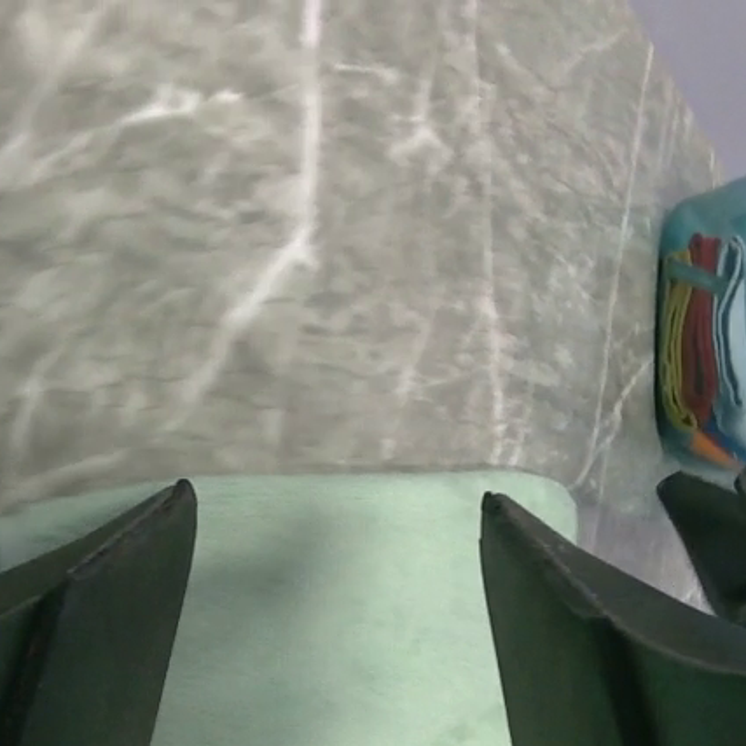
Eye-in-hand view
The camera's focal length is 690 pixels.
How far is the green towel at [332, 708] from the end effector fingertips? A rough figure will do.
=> 10 centimeters
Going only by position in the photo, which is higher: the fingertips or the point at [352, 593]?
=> the fingertips
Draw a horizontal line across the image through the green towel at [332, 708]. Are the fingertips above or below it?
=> above
